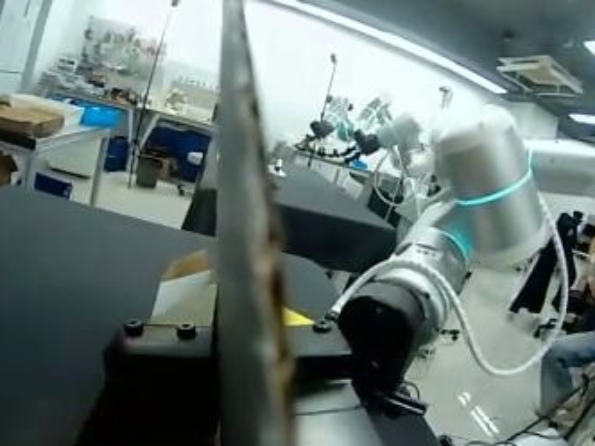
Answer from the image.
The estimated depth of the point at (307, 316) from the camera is 58 centimeters.
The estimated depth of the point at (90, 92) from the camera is 365 centimeters.
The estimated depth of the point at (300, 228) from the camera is 126 centimeters.
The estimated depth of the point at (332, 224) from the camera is 129 centimeters.
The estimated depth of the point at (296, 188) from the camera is 155 centimeters.
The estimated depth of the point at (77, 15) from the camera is 367 centimeters.
